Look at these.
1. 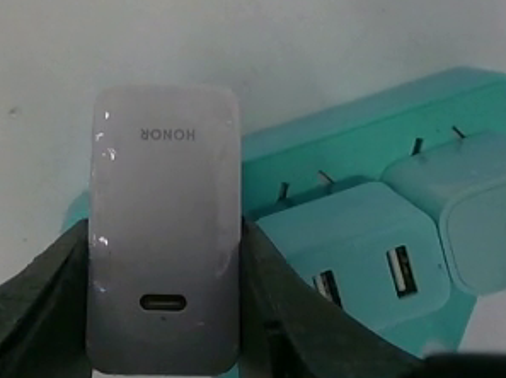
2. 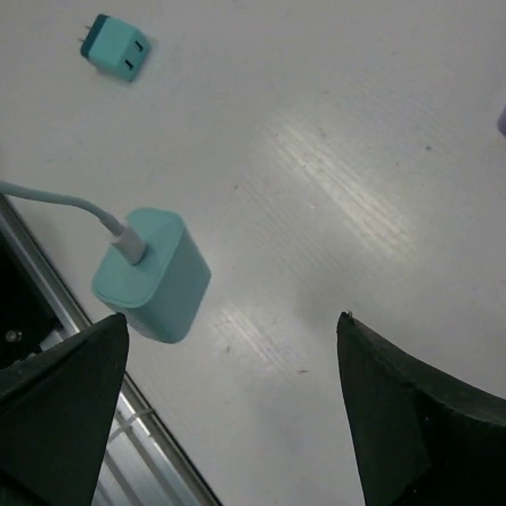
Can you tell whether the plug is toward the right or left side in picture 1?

Right.

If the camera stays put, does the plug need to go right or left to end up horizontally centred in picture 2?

Right.

